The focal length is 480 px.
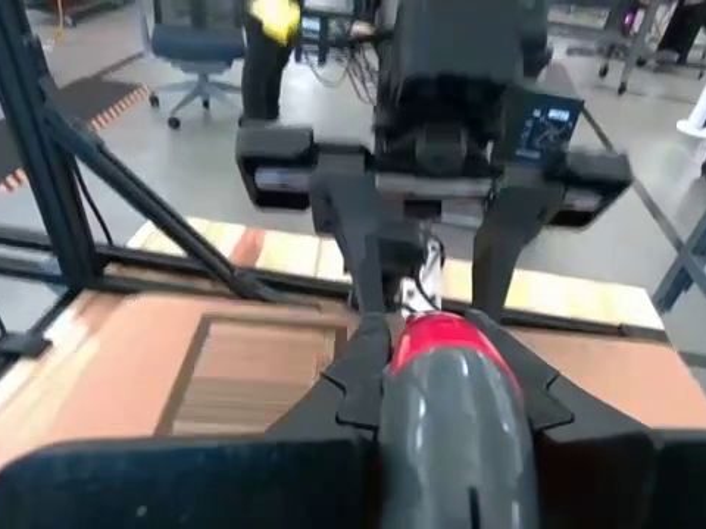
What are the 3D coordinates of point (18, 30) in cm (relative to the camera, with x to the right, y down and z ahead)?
(-28.8, -20.3, 42.9)

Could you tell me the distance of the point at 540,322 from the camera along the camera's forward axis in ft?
1.874

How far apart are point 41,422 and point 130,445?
51.1 cm

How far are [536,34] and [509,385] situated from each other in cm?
14.9

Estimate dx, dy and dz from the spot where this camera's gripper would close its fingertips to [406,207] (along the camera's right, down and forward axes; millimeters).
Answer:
(9, -47, 125)

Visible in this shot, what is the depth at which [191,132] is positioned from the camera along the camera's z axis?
2794mm

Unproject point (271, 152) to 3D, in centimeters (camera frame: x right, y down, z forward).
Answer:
(-3.5, -4.9, 21.1)

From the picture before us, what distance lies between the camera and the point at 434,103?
193mm

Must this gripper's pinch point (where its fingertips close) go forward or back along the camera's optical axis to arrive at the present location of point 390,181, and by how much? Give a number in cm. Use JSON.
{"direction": "forward", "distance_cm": 11.5}

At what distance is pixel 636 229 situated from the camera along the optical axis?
7.848ft

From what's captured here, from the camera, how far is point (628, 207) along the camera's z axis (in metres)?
2.578

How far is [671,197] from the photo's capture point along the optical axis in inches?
106.27

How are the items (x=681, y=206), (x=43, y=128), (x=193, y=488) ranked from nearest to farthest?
(x=193, y=488), (x=43, y=128), (x=681, y=206)

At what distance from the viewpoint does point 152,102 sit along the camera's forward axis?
2.991 m

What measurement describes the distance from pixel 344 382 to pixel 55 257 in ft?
2.128

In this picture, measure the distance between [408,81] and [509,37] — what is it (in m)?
0.039

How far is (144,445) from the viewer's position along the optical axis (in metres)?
0.037

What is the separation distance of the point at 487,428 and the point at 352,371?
2.5 cm

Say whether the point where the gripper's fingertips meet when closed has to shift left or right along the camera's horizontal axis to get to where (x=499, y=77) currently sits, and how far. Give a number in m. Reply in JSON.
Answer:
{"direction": "right", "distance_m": 0.036}

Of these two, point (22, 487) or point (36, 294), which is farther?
point (36, 294)

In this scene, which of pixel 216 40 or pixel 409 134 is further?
pixel 216 40

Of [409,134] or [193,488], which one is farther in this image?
[409,134]

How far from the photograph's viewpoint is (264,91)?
231.1 cm

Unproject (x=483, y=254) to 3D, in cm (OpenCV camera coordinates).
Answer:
(6.2, -0.5, 22.5)

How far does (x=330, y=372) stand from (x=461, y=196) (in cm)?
16.7

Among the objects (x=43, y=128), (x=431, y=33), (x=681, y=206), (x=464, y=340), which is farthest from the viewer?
(x=681, y=206)

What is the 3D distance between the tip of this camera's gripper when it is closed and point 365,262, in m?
0.109
